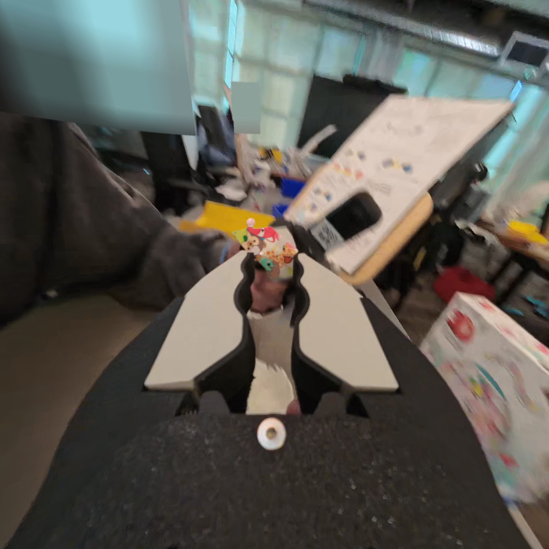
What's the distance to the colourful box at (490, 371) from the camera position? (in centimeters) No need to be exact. Its depth is about 29 cm.
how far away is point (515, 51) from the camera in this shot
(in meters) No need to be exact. It's roughly 3.43 m from the lens.
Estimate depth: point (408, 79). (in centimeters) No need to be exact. Maybe 416 cm.
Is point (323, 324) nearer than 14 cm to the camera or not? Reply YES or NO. YES
